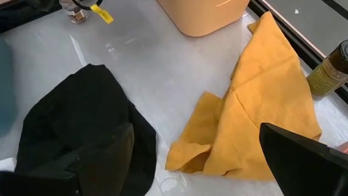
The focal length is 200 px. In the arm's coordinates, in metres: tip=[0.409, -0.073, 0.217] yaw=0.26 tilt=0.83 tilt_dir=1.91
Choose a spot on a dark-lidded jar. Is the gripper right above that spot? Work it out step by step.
Dark-lidded jar: at (335, 66)
Going straight down, the gripper lands at: (197, 172)
Gap right in the image ≈ 0.195 m
Gap up in the image ≈ 0.128 m
Image right, in the arm's axes = (cos(yaw), sin(yaw)) = (cos(0.26), sin(0.26)) = (0.966, 0.257)
Image up, in the arm's axes = (-sin(yaw), cos(yaw)) = (-0.257, 0.966)
Move = gap right × image right + gap up × image up = 0.195 × (0.966, 0.257) + 0.128 × (-0.257, 0.966) = (0.155, 0.174) m
Target = tip + move = (0.409, -0.073) + (0.155, 0.174) = (0.564, 0.101) m
Length of the move = √(0.155² + 0.174²) = 0.233 m
Lined up (within 0.02 m)? 0.233 ≥ 0.02, so no
